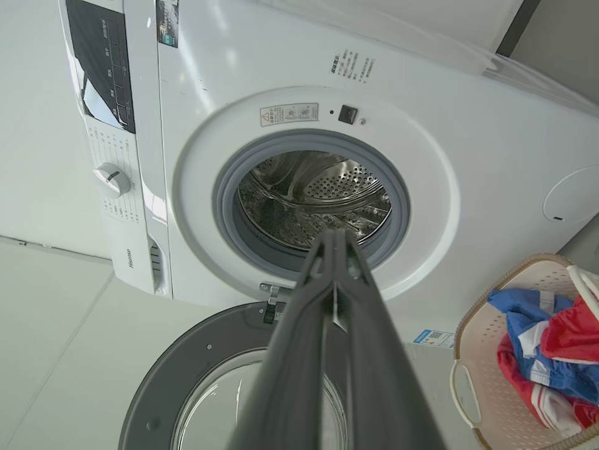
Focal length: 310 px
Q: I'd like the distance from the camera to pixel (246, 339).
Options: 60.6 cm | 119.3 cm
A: 60.6 cm
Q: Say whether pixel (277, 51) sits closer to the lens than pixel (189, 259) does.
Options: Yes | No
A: Yes
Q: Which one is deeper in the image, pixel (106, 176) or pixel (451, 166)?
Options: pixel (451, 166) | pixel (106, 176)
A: pixel (106, 176)
